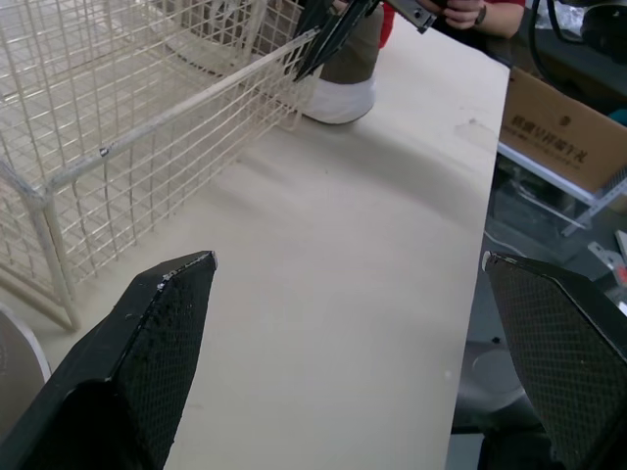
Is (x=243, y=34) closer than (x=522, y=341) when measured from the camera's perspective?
No

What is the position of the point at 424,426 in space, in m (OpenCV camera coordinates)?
(0.063, 0.108, 0.220)

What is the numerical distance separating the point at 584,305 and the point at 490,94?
0.57 m

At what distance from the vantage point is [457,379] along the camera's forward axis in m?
0.25

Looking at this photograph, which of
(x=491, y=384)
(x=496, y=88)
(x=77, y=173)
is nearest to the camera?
(x=77, y=173)

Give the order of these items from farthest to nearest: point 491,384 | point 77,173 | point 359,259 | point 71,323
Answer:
point 491,384 → point 359,259 → point 71,323 → point 77,173

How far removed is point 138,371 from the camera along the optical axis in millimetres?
61

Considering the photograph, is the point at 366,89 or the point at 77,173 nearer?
the point at 77,173

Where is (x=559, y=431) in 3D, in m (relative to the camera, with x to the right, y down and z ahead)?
(0.045, 0.036, 0.071)

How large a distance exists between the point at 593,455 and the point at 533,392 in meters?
0.02

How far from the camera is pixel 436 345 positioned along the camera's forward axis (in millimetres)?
257

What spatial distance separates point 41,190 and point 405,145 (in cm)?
33.2

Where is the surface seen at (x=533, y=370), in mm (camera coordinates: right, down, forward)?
(45, 28, 80)

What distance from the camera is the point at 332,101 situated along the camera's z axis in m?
0.35

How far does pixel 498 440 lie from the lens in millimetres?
370

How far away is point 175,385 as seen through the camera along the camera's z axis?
73 mm

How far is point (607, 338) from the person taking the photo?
0.200 feet

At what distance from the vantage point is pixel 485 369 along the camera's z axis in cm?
39.8

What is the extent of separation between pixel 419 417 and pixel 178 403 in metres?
0.19

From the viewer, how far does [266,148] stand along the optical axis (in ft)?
1.06

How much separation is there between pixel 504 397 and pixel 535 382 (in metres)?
0.35

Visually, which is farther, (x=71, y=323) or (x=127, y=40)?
(x=127, y=40)

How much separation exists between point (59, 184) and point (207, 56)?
24.3 cm
